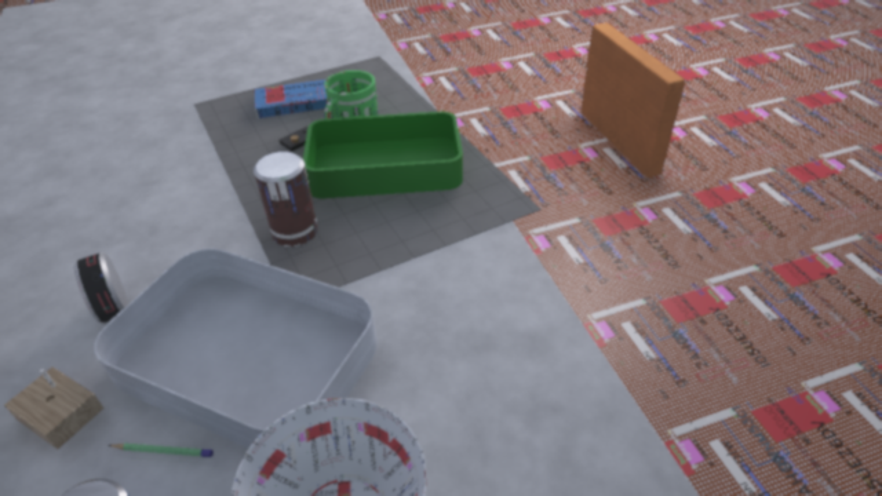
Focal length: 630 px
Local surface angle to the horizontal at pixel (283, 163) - 0°
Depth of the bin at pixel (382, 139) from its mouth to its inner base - 4.7 cm
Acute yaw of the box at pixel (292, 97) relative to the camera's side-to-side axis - 13°
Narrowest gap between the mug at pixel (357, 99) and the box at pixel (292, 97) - 2.4 cm
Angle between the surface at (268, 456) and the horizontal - 68°
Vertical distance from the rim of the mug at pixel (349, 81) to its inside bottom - 7.7 cm
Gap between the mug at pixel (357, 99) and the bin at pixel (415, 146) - 0.8 cm
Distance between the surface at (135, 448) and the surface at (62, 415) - 8.8 cm
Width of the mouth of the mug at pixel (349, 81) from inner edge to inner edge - 7.8 cm
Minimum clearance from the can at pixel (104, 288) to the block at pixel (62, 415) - 7.2 cm
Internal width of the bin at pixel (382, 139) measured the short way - 13.8 cm
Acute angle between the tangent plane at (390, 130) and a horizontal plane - 90°
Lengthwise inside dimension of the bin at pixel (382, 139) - 23.2 cm
